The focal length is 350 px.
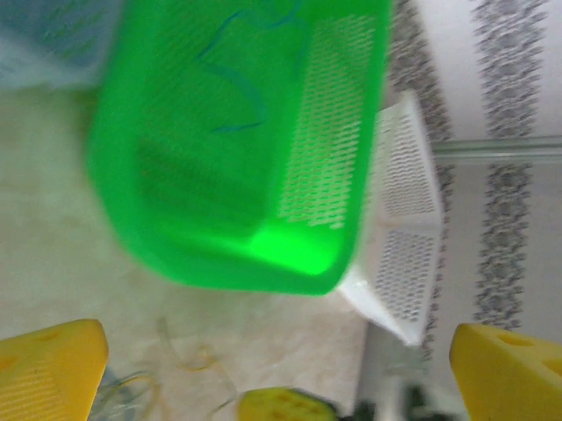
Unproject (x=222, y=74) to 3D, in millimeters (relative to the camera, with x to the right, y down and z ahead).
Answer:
(-47, -124, 305)

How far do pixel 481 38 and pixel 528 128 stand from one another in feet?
0.83

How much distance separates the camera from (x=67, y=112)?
0.21m

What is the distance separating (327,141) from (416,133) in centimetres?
19.2

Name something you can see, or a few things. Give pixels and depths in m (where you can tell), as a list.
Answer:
- blue cable [237,79]
- green basket [176,175]: 0.273 m

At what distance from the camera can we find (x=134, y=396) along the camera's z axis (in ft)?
0.85

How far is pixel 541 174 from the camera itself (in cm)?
63.9

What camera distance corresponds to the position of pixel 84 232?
22.3 centimetres

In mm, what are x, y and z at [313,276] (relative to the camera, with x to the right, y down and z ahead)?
(32, 52, 286)

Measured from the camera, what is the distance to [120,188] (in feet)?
0.46

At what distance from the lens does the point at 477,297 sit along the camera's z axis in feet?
2.10

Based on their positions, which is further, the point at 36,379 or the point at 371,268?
the point at 371,268

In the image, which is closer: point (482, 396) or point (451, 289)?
point (482, 396)

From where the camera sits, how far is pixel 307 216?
0.35 metres

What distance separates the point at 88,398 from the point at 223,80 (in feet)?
0.90

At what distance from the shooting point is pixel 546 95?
1.736 ft

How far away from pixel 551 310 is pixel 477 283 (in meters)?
0.12

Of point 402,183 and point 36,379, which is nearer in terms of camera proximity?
point 36,379
